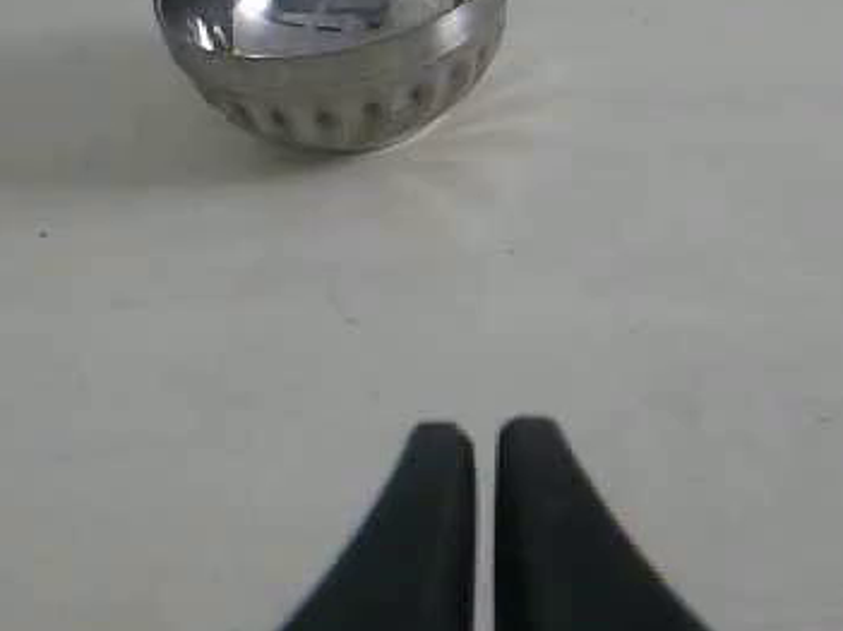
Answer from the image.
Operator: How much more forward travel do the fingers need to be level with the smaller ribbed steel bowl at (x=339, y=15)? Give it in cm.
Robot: Approx. 37.4 cm.
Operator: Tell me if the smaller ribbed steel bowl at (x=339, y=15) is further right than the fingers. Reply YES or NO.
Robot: NO
